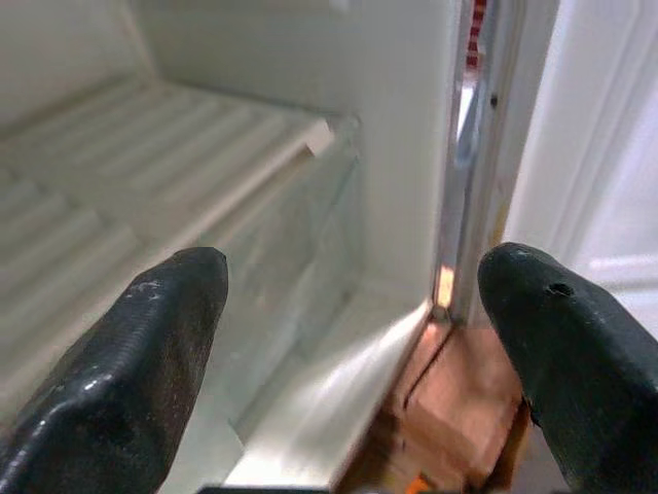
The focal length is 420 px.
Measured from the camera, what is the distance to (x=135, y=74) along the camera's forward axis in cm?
45.5

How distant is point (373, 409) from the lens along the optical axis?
17.09 inches

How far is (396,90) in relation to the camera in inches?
13.60

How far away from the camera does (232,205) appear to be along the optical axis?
0.930ft

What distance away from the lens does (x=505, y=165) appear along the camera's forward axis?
34.7 cm

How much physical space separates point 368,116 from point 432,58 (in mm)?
79

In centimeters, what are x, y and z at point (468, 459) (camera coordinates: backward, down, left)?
(-48.9, 25.2, -16.1)

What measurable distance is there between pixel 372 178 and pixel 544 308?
35.6 cm

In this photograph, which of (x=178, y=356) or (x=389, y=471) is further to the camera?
(x=389, y=471)

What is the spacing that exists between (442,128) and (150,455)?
13.32 inches

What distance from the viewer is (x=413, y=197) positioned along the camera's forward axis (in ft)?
1.356

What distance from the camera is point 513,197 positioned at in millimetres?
362

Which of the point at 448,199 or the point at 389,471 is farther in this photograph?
the point at 389,471

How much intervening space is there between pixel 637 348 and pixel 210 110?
1.187ft

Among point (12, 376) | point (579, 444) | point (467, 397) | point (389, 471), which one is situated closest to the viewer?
point (579, 444)

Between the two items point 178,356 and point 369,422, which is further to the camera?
point 369,422

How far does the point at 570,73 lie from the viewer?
267 millimetres

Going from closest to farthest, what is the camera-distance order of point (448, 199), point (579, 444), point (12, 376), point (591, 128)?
point (579, 444) < point (12, 376) < point (591, 128) < point (448, 199)

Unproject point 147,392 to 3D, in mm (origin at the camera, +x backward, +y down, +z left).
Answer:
(-61, 21, 27)

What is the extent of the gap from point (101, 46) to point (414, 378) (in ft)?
1.660

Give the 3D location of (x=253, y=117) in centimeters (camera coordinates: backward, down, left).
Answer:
(-34.9, -10.8, 6.6)

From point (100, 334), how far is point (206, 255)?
3.4 centimetres

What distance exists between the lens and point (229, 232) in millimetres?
289
